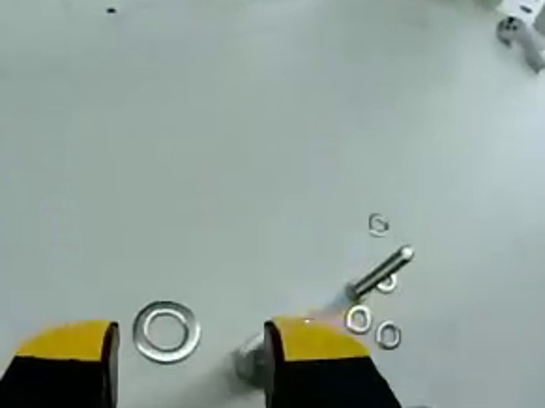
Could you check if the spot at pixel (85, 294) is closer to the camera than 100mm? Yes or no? No.
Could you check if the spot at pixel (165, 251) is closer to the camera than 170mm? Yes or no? No.
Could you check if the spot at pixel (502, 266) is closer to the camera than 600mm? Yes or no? Yes.
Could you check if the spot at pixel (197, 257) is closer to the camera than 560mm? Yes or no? Yes.
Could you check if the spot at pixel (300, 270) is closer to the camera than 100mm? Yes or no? No.
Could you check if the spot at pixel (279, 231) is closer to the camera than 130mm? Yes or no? No.
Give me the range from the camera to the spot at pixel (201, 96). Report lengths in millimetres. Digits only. 314
